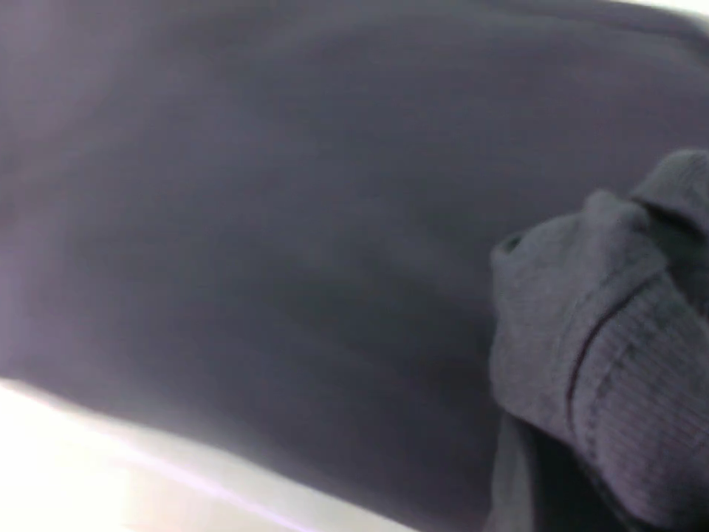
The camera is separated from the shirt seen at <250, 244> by 31.1cm.
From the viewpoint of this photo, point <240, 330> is 30.8cm away.
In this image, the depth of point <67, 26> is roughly 33.1cm.
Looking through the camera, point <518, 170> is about 29.4cm away.
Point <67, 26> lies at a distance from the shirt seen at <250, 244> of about 14.6cm.
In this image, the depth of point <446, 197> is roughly 29.8cm.
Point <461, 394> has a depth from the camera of 29.0cm.
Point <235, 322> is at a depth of 30.9cm.
